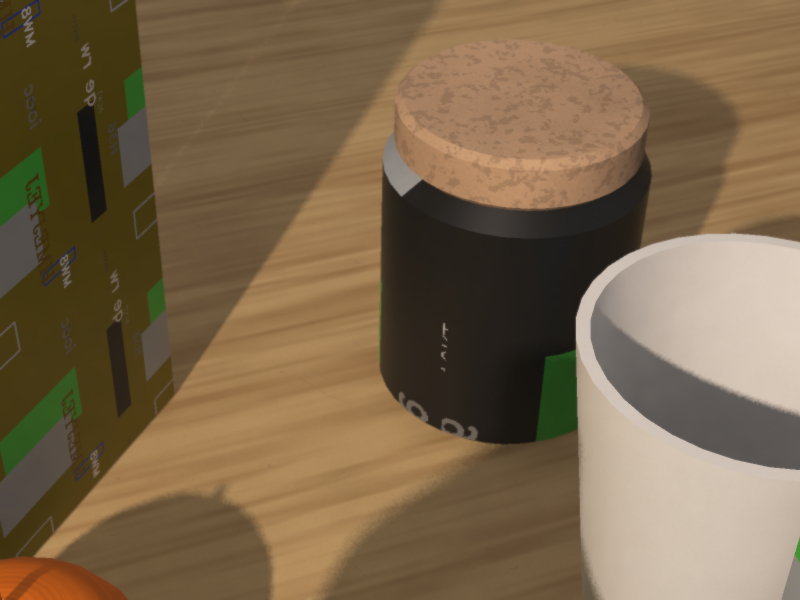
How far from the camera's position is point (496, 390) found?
1.242ft

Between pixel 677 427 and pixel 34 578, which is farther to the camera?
pixel 677 427

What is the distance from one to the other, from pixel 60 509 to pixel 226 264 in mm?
121

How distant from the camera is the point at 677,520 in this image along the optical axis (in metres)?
0.27

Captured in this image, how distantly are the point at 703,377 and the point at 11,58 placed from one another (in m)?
0.17

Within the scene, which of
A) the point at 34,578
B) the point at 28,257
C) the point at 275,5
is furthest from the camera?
the point at 275,5

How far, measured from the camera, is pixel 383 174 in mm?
374

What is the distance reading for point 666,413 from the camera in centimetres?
33.5

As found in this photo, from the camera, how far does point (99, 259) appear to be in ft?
1.15

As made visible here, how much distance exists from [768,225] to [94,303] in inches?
9.78

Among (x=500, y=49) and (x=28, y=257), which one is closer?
(x=28, y=257)

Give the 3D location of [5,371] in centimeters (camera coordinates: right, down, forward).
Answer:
(-9.2, 1.7, 32.6)

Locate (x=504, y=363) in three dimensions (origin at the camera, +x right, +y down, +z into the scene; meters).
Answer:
(0.028, 0.017, 0.372)

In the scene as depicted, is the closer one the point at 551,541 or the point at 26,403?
the point at 26,403

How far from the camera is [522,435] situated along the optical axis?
389 mm

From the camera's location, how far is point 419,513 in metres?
0.38

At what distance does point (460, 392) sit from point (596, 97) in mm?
87

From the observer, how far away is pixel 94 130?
333mm

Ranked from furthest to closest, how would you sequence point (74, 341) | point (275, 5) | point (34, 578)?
point (275, 5)
point (74, 341)
point (34, 578)

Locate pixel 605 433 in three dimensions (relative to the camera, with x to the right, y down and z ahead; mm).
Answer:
(41, 26, 277)

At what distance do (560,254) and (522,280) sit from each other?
1.2cm

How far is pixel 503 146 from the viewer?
1.126 ft

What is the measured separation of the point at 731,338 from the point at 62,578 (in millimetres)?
159
